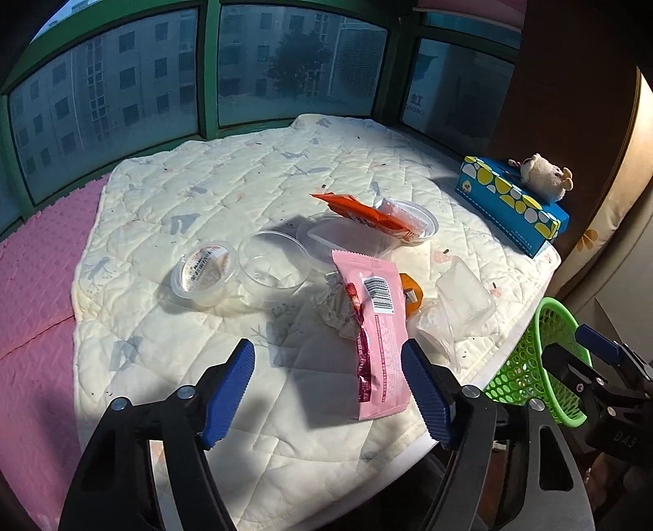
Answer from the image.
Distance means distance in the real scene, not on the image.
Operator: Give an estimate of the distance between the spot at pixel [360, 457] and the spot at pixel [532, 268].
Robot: That's roughly 401 millimetres.
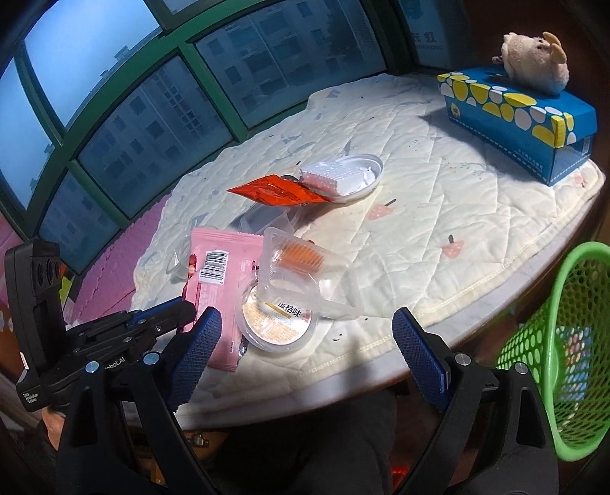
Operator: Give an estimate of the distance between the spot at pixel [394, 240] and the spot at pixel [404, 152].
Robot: That's roughly 163 millimetres.
